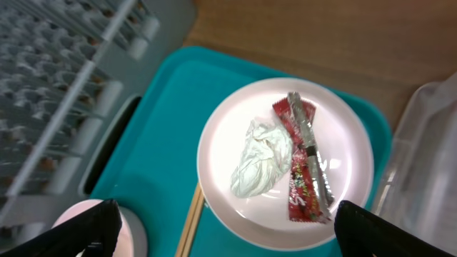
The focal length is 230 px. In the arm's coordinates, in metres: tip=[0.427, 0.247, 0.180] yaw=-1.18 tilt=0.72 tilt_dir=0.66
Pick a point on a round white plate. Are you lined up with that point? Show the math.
Round white plate: pixel (254, 216)
Where the gripper would land, going straight down: (262, 197)
Offset right in the picture: about -0.010 m
Offset up in the picture: about -0.021 m
Picture right, in the arm's axes = (cos(yaw), sin(yaw)) = (cos(-1.18), sin(-1.18)) = (0.381, -0.925)
Picture up, in the arm's axes = (-sin(yaw), cos(yaw)) = (0.925, 0.381)
Move = offset right * picture right + offset up * picture up = -0.010 * (0.381, -0.925) + (-0.021) * (0.925, 0.381) = (-0.023, 0.001) m
New position = tip + move = (0.427, 0.247) + (-0.023, 0.001) = (0.404, 0.248) m
Length of the move = sqrt((-0.023)^2 + 0.001^2) = 0.023 m
Lined up (within 0.02 m)? 0.023 >= 0.02, so no
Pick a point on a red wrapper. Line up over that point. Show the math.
Red wrapper: pixel (303, 203)
Where the gripper would land, going straight down: (262, 197)
Offset right in the picture: about 0.044 m
Offset up in the picture: about -0.005 m
Picture right, in the arm's axes = (cos(yaw), sin(yaw)) = (cos(-1.18), sin(-1.18)) = (0.381, -0.925)
Picture up, in the arm's axes = (-sin(yaw), cos(yaw)) = (0.925, 0.381)
Move = offset right * picture right + offset up * picture up = 0.044 * (0.381, -0.925) + (-0.005) * (0.925, 0.381) = (0.012, -0.043) m
New position = tip + move = (0.427, 0.247) + (0.012, -0.043) = (0.439, 0.204) m
Length of the move = sqrt(0.012^2 + (-0.043)^2) = 0.045 m
Already lined up (within 0.02 m)? 0.045 >= 0.02, so no
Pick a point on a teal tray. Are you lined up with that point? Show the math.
Teal tray: pixel (148, 178)
Where the gripper would land, going straight down: (262, 197)
Offset right in the picture: about -0.154 m
Offset up in the picture: about 0.021 m
Picture right, in the arm's axes = (cos(yaw), sin(yaw)) = (cos(-1.18), sin(-1.18)) = (0.381, -0.925)
Picture up, in the arm's axes = (-sin(yaw), cos(yaw)) = (0.925, 0.381)
Move = offset right * picture right + offset up * picture up = -0.154 * (0.381, -0.925) + 0.021 * (0.925, 0.381) = (-0.039, 0.150) m
New position = tip + move = (0.427, 0.247) + (-0.039, 0.150) = (0.388, 0.397) m
Length of the move = sqrt((-0.039)^2 + 0.150^2) = 0.155 m
Lined up (within 0.02 m)? 0.155 >= 0.02, so no
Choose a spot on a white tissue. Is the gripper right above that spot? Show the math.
White tissue: pixel (265, 161)
Where the gripper would land, going straight down: (262, 197)
Offset right in the picture: about 0.006 m
Offset up in the picture: about 0.039 m
Picture right, in the arm's axes = (cos(yaw), sin(yaw)) = (cos(-1.18), sin(-1.18)) = (0.381, -0.925)
Picture up, in the arm's axes = (-sin(yaw), cos(yaw)) = (0.925, 0.381)
Move = offset right * picture right + offset up * picture up = 0.006 * (0.381, -0.925) + 0.039 * (0.925, 0.381) = (0.038, 0.009) m
New position = tip + move = (0.427, 0.247) + (0.038, 0.009) = (0.465, 0.256) m
Length of the move = sqrt(0.038^2 + 0.009^2) = 0.039 m
Lined up (within 0.02 m)? 0.039 >= 0.02, so no
